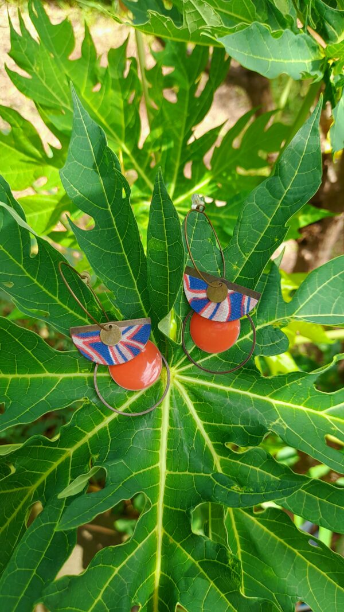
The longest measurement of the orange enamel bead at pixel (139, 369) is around 2.3 centimetres.
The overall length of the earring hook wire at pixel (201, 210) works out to 4.2 centimetres.
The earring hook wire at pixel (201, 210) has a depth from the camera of 27.1 centimetres.
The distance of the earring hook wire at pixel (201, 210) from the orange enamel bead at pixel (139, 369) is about 7.7 centimetres.
